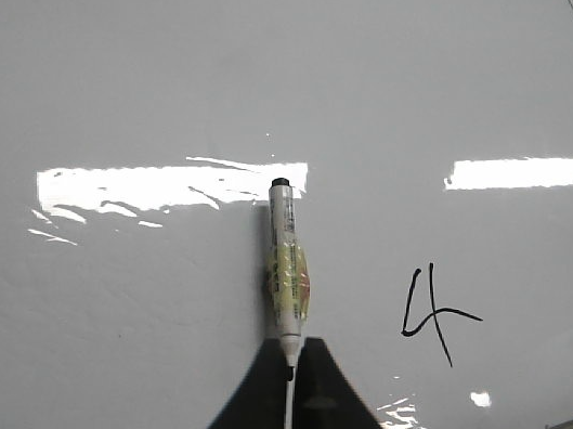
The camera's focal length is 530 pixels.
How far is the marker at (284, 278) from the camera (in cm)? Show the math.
Real size ≈ 2.4 cm
Opposite edges: (269, 281), (306, 275)
Apparent size = √((306 - 269)² + (281 - 275)²) = 37 px
Depth = focal length · real size / apparent size = 530 · 2.4 / 37 = 34.4 cm
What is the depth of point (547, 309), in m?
0.420
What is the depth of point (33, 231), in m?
0.298
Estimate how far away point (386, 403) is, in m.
0.341
